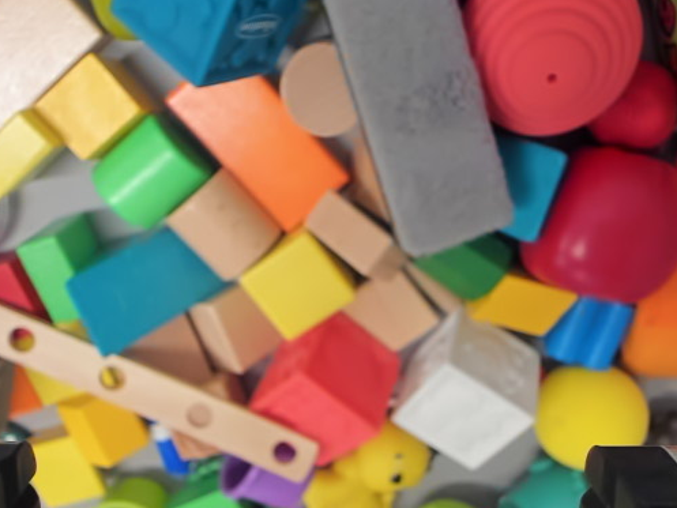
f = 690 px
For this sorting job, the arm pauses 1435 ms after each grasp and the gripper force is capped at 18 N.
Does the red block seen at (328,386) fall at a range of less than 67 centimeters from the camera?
Yes.
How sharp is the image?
It is somewhat soft and blurry, with little fine detail visible.
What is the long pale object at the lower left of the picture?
A wooden strip with holes
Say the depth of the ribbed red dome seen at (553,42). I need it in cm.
28.7 centimeters.
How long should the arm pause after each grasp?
1435 ms
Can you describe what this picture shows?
A crowded pile of colourful blocks, balls and other toy-like objects seen from above, with dark gripper fingers at the lower corners.
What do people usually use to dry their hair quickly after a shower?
A hair dryer
